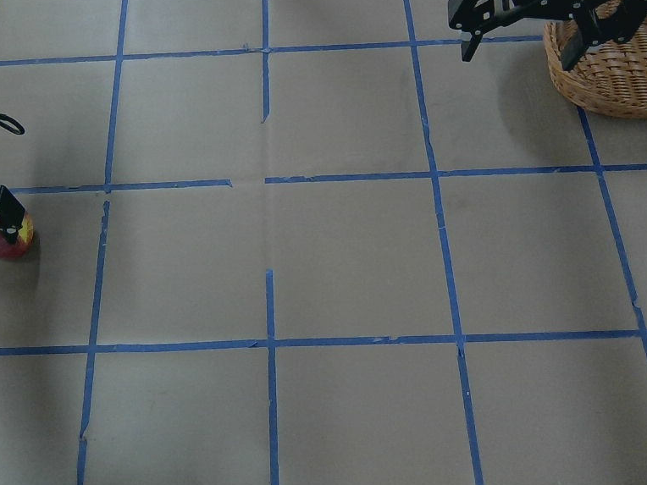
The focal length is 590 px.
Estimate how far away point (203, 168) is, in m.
0.900
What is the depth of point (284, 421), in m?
0.741
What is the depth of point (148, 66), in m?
0.984
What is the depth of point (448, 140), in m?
0.898
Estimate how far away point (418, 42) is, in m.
0.976
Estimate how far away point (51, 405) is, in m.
0.768
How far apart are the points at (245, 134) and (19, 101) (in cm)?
38.0
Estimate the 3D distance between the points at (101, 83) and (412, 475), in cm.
73.3
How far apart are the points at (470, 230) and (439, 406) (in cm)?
24.4
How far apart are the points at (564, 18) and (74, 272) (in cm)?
67.2
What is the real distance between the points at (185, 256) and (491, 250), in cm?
42.9
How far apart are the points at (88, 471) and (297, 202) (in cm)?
44.6
